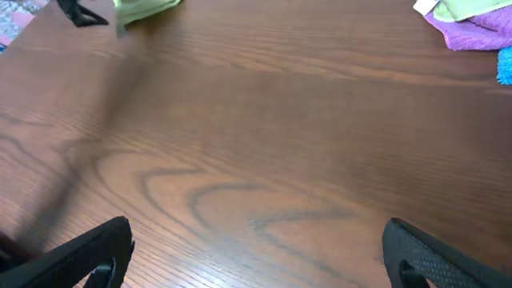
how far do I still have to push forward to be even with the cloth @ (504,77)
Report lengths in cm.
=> around 22 centimeters
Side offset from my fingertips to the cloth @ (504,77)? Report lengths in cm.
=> right: 28 centimeters
